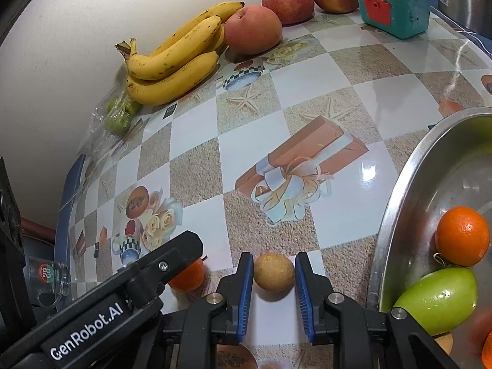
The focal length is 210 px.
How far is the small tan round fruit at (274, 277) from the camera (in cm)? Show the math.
Physical size ~ 2.4 cm
Opposite edges: (274, 252), (274, 292)
Size in pixels = 292 - 252 = 40 px
Distance from the camera = focal length * physical size / size in pixels = 210 * 2.4 / 40 = 12.6 cm
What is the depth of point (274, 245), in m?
0.147
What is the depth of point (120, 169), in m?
0.265
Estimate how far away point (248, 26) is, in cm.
17.5
